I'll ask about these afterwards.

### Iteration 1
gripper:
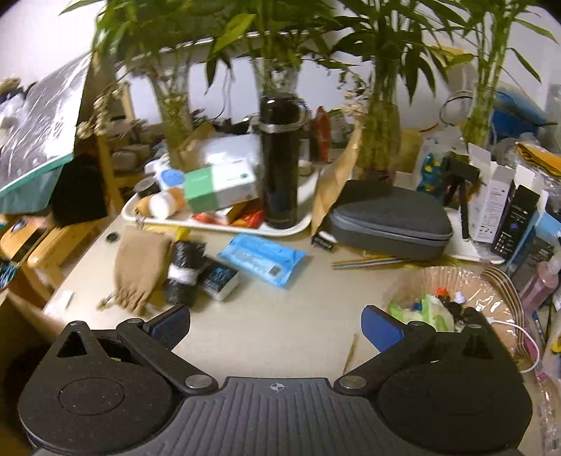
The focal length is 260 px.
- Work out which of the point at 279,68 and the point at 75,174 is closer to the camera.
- The point at 279,68, by the look of it.
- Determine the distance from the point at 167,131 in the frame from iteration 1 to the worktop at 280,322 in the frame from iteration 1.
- The distance is about 52.1cm.
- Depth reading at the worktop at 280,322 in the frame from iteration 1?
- About 35.1cm from the camera.

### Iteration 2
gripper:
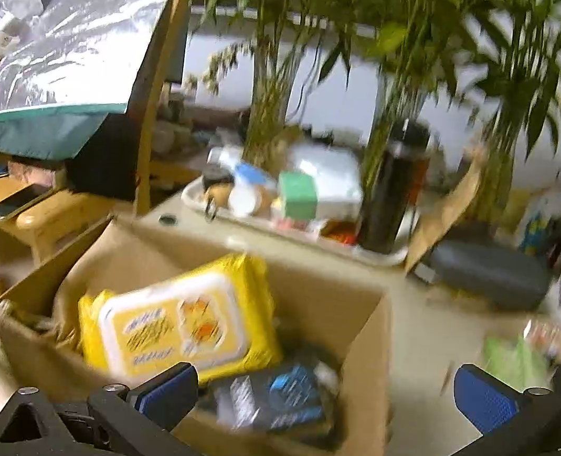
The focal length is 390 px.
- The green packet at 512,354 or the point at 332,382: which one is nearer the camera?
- I'd say the point at 332,382.
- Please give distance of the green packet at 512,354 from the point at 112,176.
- 84.9cm
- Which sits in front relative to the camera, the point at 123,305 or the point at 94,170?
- The closer one is the point at 123,305.
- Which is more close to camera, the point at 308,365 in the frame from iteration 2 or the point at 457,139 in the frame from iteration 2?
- The point at 308,365 in the frame from iteration 2, it seems.
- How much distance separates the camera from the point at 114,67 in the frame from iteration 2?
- The camera is 77.1cm from the point at 114,67 in the frame from iteration 2.
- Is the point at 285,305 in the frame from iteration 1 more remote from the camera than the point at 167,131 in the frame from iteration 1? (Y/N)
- N
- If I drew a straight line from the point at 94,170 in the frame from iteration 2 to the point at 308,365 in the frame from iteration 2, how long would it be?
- 73.1cm or so.
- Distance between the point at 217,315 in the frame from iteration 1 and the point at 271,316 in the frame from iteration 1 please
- roughly 7.7cm
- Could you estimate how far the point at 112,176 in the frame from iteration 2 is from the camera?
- It's 84.3cm away.
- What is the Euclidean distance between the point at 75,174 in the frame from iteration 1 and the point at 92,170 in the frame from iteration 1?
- Roughly 7.3cm.
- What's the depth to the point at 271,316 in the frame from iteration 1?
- Approximately 36.0cm.
